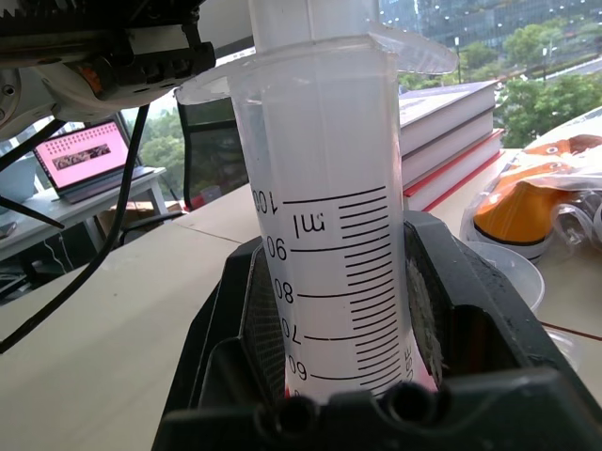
Operator: What's the range from the camera to the surface at x=79, y=116?
a) 193 mm b) 313 mm
Robot: a
Operator: What's the camera depth reading for the surface at x=403, y=302?
a) 88 mm b) 58 mm
Robot: a
Operator: how far away is the surface at x=403, y=302 from the surface at x=90, y=35
a) 25 mm b) 117 mm c) 54 mm d) 11 mm
Robot: b
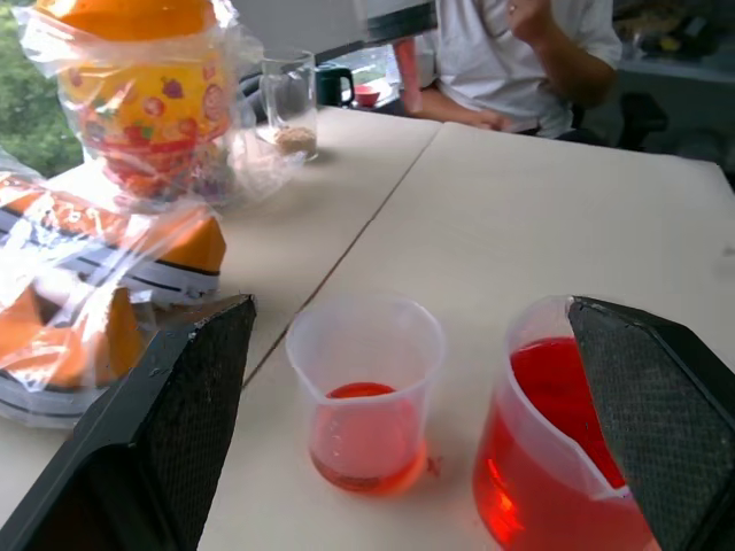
Operator: What's the range from the camera to the surface at x=400, y=307?
a) 137 mm b) 44 mm c) 78 mm d) 243 mm
Robot: d
Operator: What's the camera depth reading for the surface at x=102, y=313?
a) 34 mm b) 67 mm c) 130 mm d) 253 mm
Robot: d
Operator: how far away is the surface at x=225, y=98 from the surface at x=102, y=313
a) 420 mm b) 193 mm c) 285 mm
Robot: c
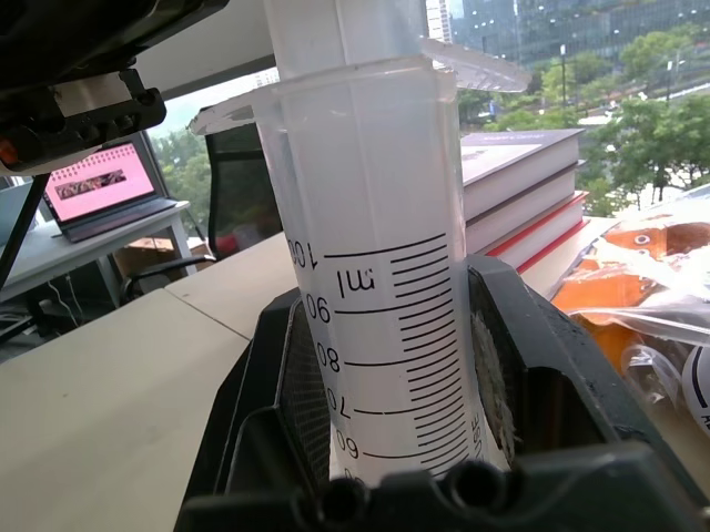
Operator: What's the range from the camera to the surface at x=641, y=300?
a) 302 mm b) 207 mm
Robot: b
Operator: What's the camera depth reading for the surface at x=447, y=65?
a) 36 mm b) 76 mm
Robot: b
Operator: how far away is the surface at x=176, y=296 from the surface at x=641, y=300
a) 513 mm b) 2323 mm c) 1091 mm
Robot: a
